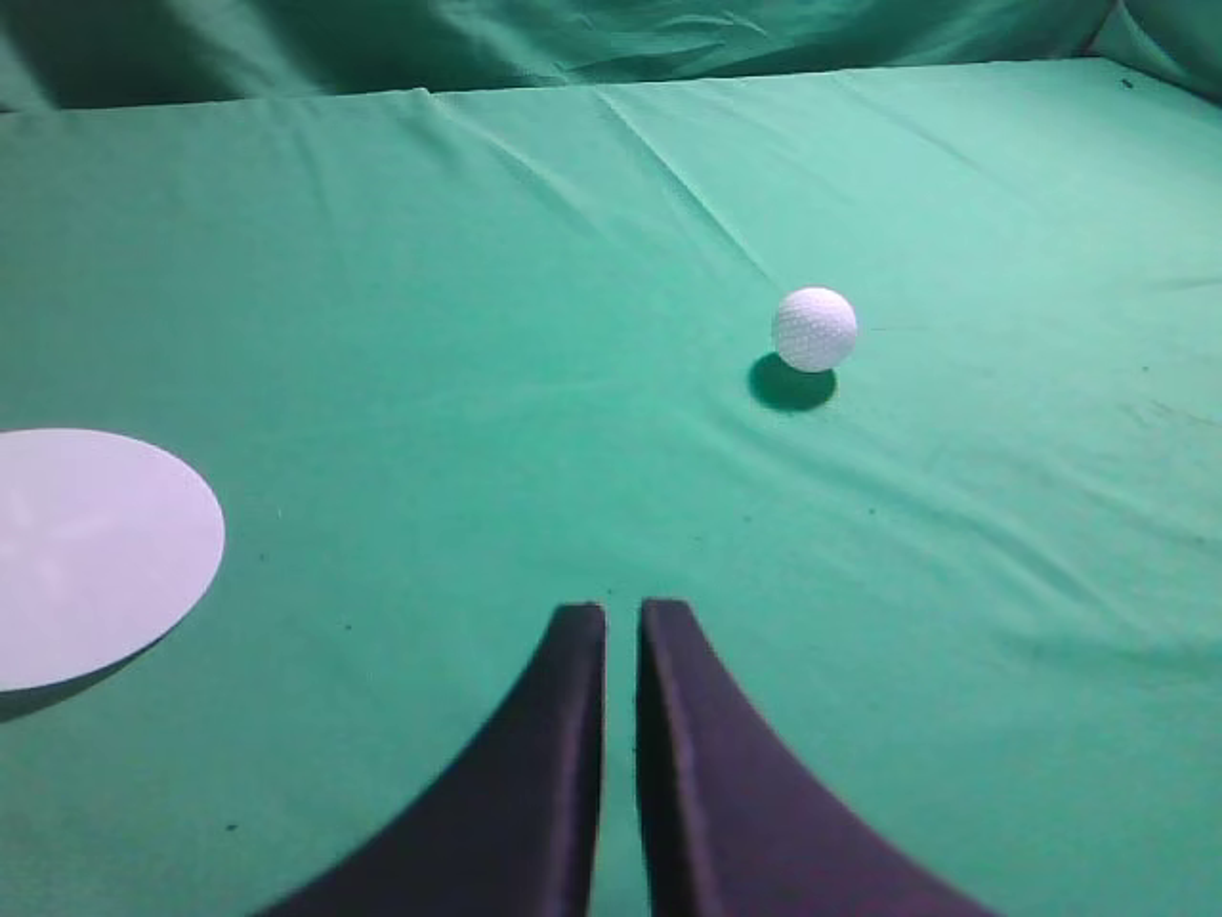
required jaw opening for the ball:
1.5 inches
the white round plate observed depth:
12.7 inches
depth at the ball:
16.9 inches
